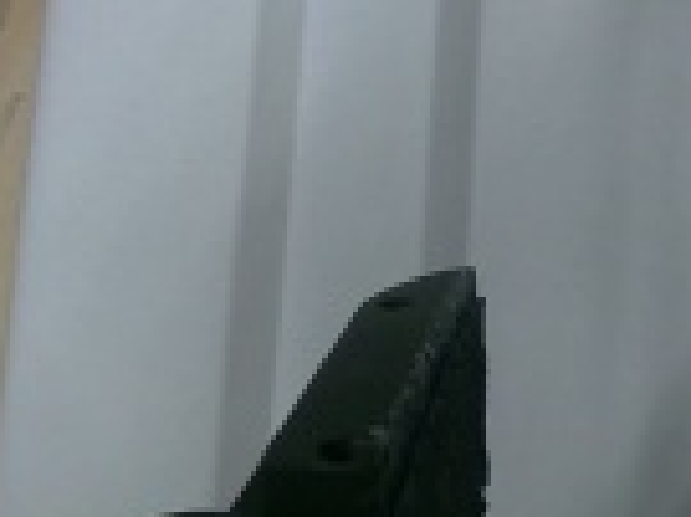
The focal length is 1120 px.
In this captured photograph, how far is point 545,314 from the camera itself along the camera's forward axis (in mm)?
148

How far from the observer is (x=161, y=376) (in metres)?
0.164

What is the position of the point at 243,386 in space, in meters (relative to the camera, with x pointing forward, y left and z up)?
(0.161, 0.013, -0.018)

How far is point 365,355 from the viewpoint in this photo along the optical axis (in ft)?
0.294

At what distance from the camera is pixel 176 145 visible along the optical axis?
0.553 ft

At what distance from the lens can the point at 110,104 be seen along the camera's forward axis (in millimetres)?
173

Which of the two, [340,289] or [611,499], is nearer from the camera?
[611,499]

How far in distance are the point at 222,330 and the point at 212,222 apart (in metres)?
0.015

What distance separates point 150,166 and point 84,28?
0.024 metres

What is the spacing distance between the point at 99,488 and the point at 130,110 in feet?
0.175

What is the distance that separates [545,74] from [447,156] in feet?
0.058

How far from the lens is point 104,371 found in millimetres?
167

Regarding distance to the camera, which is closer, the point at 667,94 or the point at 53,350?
the point at 667,94

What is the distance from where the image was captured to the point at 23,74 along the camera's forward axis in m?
0.211

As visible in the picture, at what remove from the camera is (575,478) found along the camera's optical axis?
0.467ft

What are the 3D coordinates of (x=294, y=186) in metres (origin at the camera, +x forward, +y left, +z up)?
(0.165, 0.006, 0.010)

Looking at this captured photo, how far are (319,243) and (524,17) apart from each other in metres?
0.043

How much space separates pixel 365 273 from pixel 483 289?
0.017 m

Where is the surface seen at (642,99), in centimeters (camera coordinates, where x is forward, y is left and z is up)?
(14.8, -4.0, 2.2)

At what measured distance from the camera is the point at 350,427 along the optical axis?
0.079 metres

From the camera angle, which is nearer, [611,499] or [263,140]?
[611,499]
